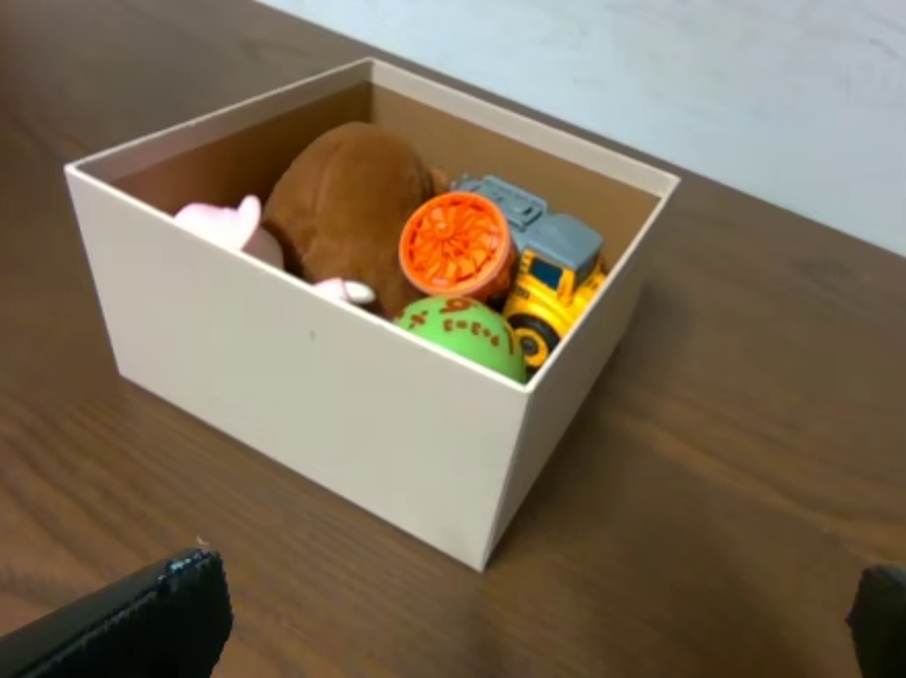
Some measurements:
Lining up the fingers on the plush at x=356, y=183 means moving them 8.3cm to the left and 2.1cm up.
Along the camera's viewing axis, the plush at x=356, y=183 is 30.4cm out.
